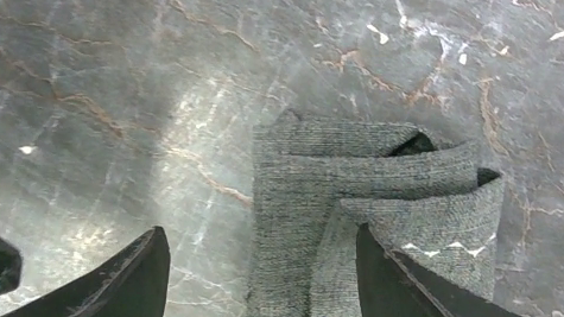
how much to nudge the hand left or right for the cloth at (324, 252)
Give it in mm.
22 millimetres right

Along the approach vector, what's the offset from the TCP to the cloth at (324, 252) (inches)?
Roughly 0.6 inches

